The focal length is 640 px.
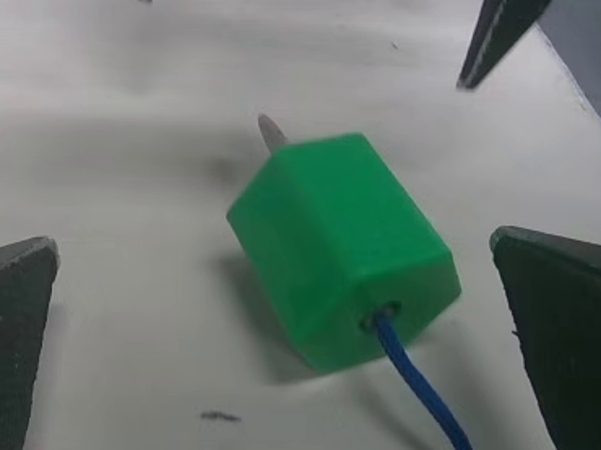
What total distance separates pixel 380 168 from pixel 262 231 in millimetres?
23

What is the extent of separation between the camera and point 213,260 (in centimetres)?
12.3

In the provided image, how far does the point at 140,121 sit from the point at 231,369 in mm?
68

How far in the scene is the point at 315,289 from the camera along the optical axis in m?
0.100

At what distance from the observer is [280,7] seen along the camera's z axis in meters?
0.196

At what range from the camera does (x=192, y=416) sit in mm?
102

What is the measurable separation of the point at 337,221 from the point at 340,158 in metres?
0.015

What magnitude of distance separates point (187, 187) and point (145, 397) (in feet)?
0.159

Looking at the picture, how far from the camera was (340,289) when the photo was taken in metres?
0.096

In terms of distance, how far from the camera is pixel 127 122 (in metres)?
0.147

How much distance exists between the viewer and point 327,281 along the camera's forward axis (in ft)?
0.322

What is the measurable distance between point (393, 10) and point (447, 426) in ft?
0.470

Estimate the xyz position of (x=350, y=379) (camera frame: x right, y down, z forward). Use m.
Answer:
(0.008, 0.026, 0.112)

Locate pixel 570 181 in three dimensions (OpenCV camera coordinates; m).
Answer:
(0.064, -0.011, 0.161)

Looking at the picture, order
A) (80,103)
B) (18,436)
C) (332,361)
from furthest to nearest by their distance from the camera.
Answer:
(80,103), (332,361), (18,436)

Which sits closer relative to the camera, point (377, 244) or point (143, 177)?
point (377, 244)

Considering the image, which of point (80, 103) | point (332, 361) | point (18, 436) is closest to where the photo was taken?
point (18, 436)

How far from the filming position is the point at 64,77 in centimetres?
15.5

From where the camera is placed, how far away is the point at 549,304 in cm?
8.9

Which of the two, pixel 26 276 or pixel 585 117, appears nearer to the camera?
pixel 26 276

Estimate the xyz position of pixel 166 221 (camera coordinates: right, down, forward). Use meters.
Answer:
(-0.027, -0.001, 0.127)

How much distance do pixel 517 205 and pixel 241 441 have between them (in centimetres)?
8.5
